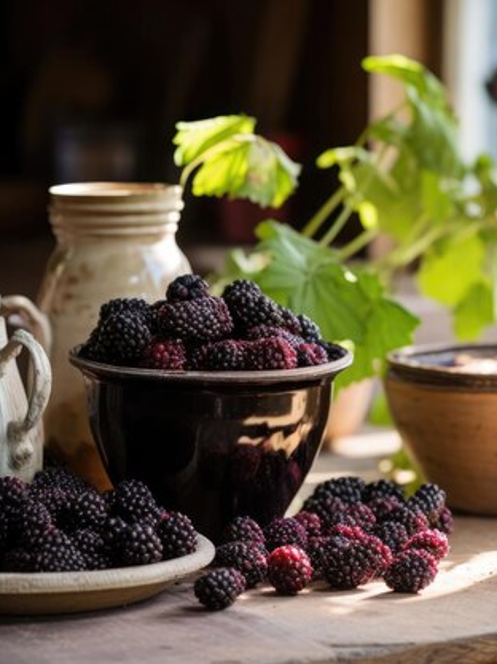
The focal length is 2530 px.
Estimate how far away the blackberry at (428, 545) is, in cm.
137.0
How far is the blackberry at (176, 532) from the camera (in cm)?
129.6
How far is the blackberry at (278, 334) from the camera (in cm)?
137.6
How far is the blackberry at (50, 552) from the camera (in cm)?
125.8
